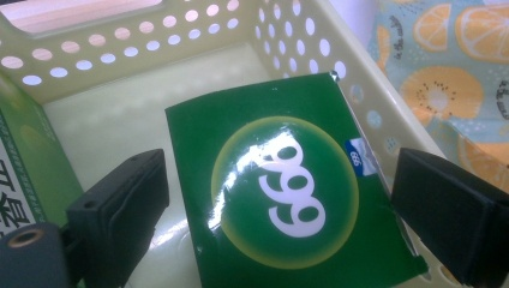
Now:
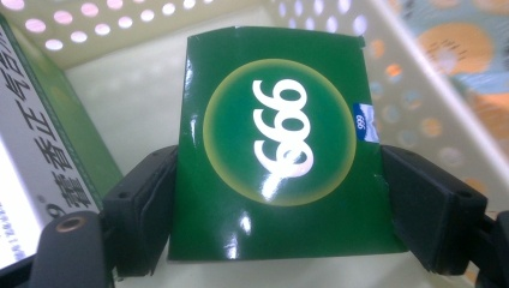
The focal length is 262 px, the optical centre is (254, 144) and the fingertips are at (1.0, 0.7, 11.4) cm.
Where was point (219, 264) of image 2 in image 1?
out of view
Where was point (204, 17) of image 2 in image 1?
[192, 52]
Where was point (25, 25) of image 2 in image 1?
[1, 62]
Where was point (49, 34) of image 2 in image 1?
[27, 70]
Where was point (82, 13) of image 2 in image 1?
[62, 51]
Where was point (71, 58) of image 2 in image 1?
[50, 92]
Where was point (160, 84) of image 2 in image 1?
[143, 119]
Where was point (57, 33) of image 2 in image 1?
[35, 69]
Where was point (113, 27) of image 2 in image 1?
[95, 63]
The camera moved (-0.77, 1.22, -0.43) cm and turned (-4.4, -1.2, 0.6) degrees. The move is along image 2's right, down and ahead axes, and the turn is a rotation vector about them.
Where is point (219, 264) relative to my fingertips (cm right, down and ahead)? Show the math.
In image 1: out of view, so can't triangulate
Depth ≈ 15.3 cm
Right of the camera = (x - centre x) · depth / focal length = (219 - 254) · 15.3 / 262 = -2.0 cm
Down from the camera = (y - centre y) · depth / focal length = (264 - 144) · 15.3 / 262 = 7.0 cm
Offset = (right, down, depth) - fingertips = (-2.0, 7.0, 15.3) - (1.0, 0.7, 11.4) = (-3.0, 6.3, 3.9) cm
Between the fingers? no
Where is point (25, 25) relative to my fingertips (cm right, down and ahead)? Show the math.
In image 1: (1, 62)
Lens distortion: small
Corrected for the turn = (1, 62) rotated by (4.4, 1.2, -0.6) degrees = (4, 44)
Shift in x = 4 - 25 = -21 px
Pixels from centre = 4 - 254 = -250 px
Depth = (focal length · move right - pixels from centre · move ahead) / shift = (262 · (-0.77) - (-250) · (-0.43)) / (-21) = (-201.74 - 107.5) / (-21) = -309.24 / (-21) = 14.7 cm
Right of the camera ≈ -13.0 cm
Down from the camera ≈ -6.8 cm
Offset = (right, down, depth) - fingertips = (-13.0, -6.8, 14.7) - (1.0, 0.7, 11.4) = (-14.0, -7.5, 3.3) cm
Between the fingers? no
